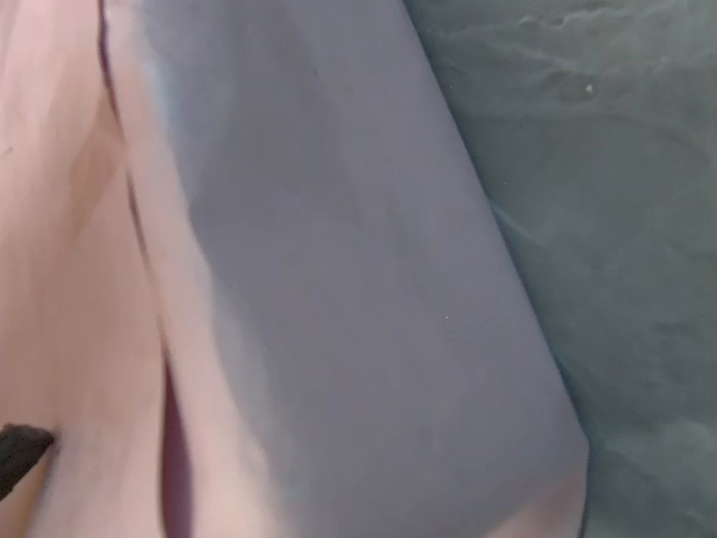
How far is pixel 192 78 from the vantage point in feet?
0.25

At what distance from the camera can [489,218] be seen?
0.12m

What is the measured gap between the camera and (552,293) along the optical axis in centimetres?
11.6

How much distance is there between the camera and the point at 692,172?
0.319ft

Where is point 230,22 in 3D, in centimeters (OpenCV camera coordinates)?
(-1.9, -3.5, 8.5)

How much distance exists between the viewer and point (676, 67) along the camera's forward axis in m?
0.10

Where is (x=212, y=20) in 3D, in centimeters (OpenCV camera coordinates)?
(-2.1, -3.4, 8.3)

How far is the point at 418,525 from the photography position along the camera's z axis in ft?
0.22

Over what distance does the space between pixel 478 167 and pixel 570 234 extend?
2.9cm

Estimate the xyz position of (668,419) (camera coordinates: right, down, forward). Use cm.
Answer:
(5.6, 2.5, 9.7)

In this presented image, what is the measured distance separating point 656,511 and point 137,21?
11.3 cm

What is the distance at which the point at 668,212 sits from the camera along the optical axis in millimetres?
100

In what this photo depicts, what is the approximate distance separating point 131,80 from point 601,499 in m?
0.10

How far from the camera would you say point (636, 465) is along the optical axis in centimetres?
10.1

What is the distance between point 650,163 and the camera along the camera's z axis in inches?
4.04

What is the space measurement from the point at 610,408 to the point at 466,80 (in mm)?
79
